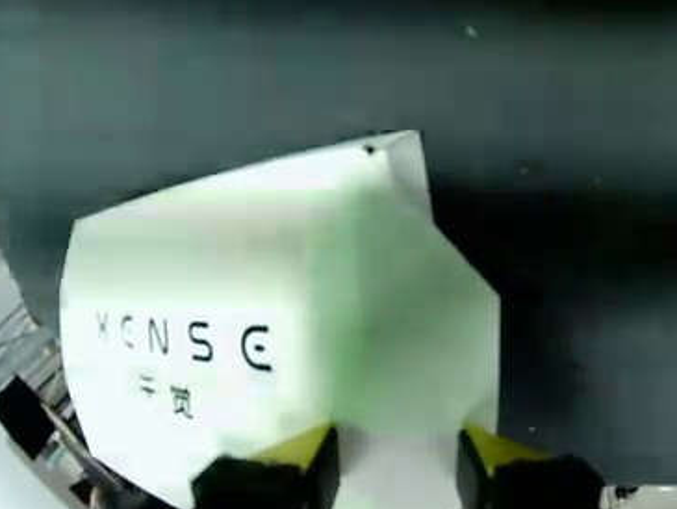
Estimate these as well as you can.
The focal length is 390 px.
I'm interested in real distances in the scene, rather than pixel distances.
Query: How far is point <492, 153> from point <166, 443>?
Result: 0.20 meters
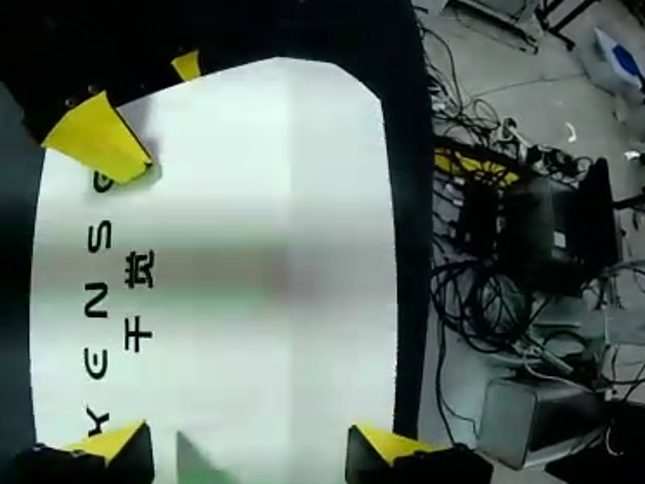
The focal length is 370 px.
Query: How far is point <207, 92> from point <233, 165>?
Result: 0.04 meters
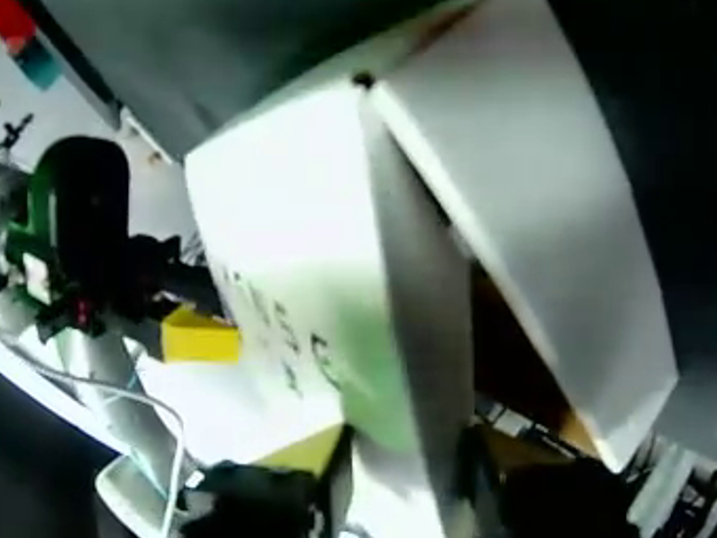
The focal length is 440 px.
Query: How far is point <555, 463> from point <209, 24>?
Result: 0.20 meters
